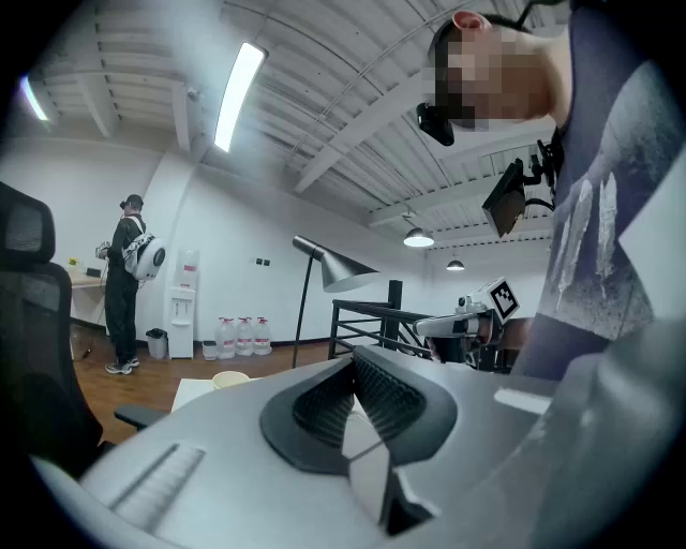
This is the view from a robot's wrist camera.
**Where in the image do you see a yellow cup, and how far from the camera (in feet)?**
(229, 379), 1.0 feet

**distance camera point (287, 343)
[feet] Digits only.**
7.9

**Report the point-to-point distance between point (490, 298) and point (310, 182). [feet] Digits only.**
8.8

